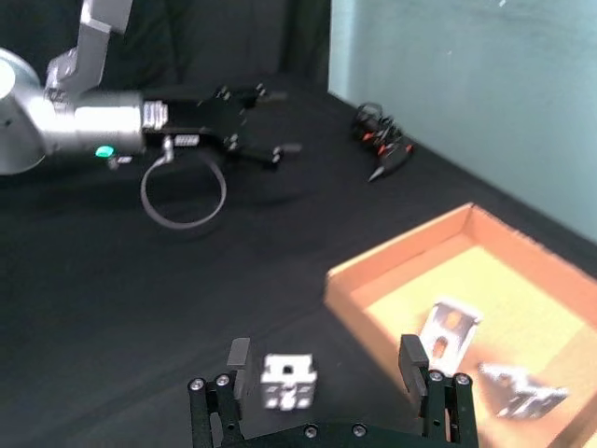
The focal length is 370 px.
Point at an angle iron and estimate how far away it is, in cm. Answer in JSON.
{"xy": [288, 382], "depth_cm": 24.1}
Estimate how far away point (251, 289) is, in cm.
34.9
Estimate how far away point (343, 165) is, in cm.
53.4
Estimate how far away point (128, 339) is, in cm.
30.2
